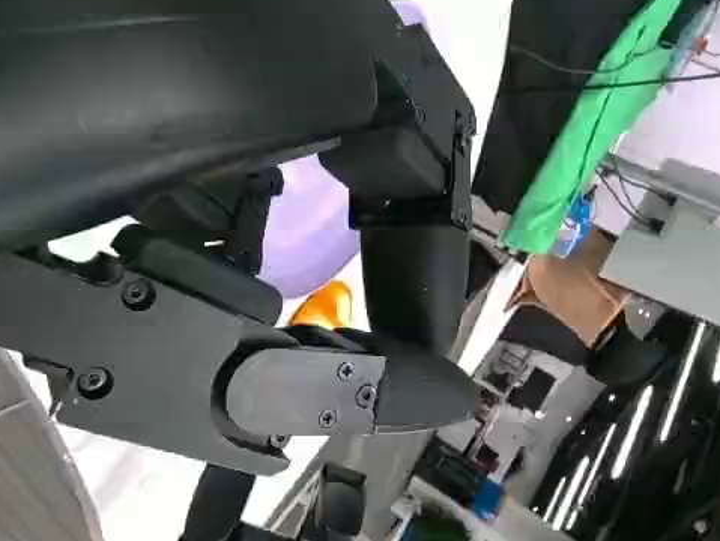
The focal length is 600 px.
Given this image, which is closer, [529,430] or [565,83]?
[565,83]

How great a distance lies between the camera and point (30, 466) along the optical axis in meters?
1.467

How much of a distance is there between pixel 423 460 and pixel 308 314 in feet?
17.722

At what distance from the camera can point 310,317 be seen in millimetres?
479

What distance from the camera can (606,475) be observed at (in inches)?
199.43

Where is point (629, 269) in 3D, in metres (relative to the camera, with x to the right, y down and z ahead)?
(0.589, -0.002, 1.270)

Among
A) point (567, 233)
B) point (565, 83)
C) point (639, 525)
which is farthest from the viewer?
point (639, 525)

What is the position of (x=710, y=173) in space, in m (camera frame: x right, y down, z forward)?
(0.895, -0.249, 1.470)

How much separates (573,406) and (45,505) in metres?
4.868

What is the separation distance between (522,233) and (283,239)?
2.153 ft

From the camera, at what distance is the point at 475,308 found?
1.188 metres

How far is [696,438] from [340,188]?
489.2 centimetres

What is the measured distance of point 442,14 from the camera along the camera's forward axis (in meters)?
0.446

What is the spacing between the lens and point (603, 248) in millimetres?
1375

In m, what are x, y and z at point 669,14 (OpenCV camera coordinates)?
(0.450, -0.374, 0.840)

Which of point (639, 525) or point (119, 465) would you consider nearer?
point (119, 465)

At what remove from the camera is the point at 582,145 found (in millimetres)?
851

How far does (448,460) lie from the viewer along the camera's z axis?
5.464 m

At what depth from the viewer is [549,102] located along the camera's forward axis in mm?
825

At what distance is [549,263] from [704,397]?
4046 mm

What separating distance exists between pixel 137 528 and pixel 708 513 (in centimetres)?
407.5

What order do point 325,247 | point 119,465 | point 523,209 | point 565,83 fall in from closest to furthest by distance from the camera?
1. point 119,465
2. point 325,247
3. point 565,83
4. point 523,209
